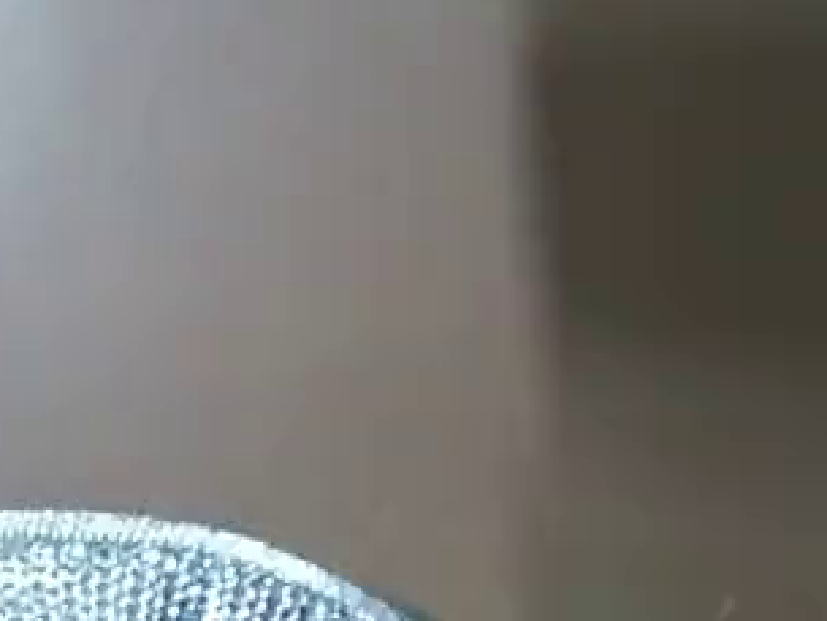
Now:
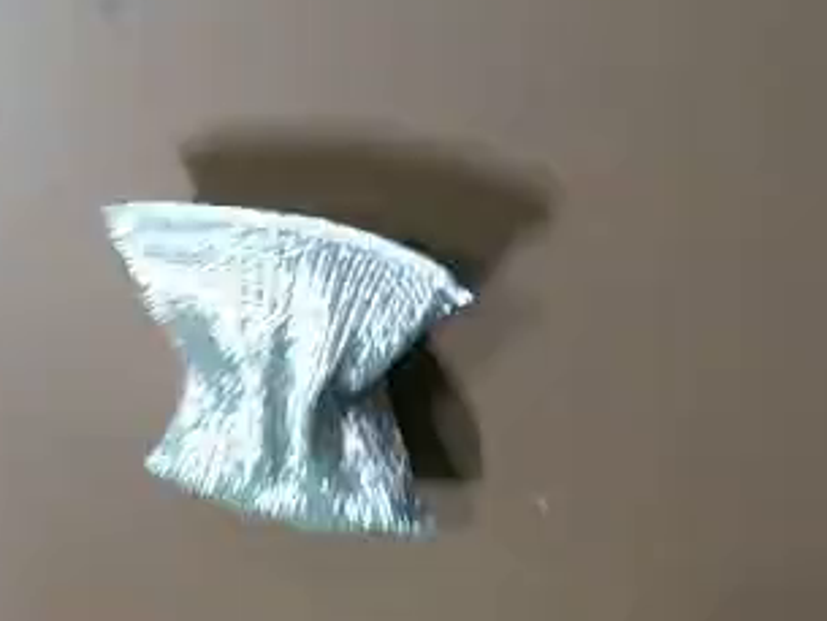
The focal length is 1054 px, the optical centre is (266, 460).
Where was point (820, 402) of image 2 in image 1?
out of view
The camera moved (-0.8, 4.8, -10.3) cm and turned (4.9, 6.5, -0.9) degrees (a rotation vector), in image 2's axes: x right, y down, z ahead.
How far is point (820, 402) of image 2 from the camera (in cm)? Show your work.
Match in image 1: out of view, so can't triangulate
Estimated depth ≈ 30.9 cm
